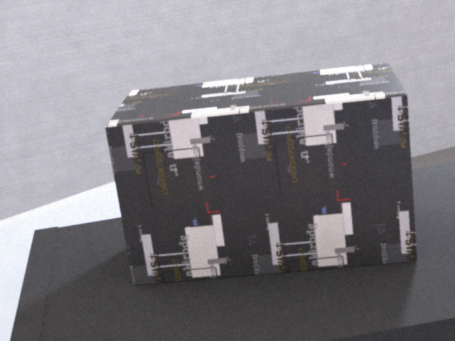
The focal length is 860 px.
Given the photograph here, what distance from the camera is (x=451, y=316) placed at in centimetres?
32.3

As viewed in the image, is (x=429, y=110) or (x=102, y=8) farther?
(x=429, y=110)

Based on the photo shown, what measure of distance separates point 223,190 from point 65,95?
2986 mm

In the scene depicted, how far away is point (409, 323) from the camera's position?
12.68 inches

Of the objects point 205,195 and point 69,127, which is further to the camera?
point 69,127

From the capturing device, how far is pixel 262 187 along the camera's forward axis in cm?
36.2

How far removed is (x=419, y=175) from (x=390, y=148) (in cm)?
12.2

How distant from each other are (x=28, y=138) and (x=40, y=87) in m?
0.200

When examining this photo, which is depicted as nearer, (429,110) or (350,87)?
(350,87)

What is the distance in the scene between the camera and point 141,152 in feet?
1.183

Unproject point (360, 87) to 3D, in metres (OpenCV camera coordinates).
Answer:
(0.056, -0.036, 0.365)

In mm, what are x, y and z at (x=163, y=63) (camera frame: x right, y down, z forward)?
(-251, -422, 3381)

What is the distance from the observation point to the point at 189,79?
3.437m

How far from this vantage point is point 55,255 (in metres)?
0.427

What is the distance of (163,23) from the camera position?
10.951 ft

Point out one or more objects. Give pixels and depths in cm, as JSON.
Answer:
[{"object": "box", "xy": [265, 175], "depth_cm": 36.0}]

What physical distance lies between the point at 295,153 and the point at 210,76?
3134 mm

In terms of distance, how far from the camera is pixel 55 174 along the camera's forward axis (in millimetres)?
3338
